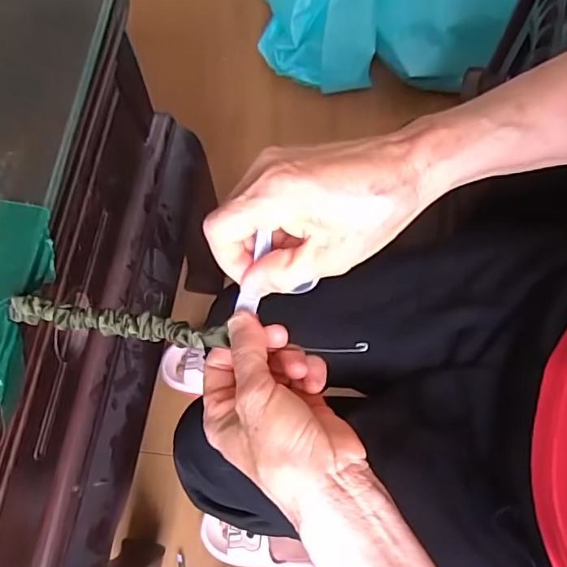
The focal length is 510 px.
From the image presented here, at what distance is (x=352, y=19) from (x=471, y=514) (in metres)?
0.95

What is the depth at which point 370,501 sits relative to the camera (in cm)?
24.1

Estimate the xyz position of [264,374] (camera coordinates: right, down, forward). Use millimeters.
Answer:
(-10, 50, 267)

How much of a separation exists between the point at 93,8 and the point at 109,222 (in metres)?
0.17

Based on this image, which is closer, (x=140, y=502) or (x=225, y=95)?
(x=140, y=502)

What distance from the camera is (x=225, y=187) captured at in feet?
4.06

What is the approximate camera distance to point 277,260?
0.953 ft

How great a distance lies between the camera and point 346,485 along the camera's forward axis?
240 mm

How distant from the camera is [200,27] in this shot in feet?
3.84

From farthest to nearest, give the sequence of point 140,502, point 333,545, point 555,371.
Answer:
point 140,502 > point 555,371 > point 333,545

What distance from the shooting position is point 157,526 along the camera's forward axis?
0.79m

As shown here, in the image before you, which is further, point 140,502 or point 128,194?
point 140,502

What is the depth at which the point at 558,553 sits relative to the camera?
310 mm

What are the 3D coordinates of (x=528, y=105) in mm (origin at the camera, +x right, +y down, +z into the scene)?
(122, -85, 278)

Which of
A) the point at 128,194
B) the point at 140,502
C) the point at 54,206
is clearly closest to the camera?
the point at 54,206

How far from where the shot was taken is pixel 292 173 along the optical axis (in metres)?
0.26

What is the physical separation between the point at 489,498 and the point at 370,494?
0.17 meters

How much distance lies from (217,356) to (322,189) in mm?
117

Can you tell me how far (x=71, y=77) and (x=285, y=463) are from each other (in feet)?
1.14

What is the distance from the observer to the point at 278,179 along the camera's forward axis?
261 mm

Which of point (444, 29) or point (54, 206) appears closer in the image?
point (54, 206)

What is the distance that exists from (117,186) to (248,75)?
795 millimetres

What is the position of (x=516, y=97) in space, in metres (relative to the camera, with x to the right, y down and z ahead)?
(0.117, -0.090, 0.281)
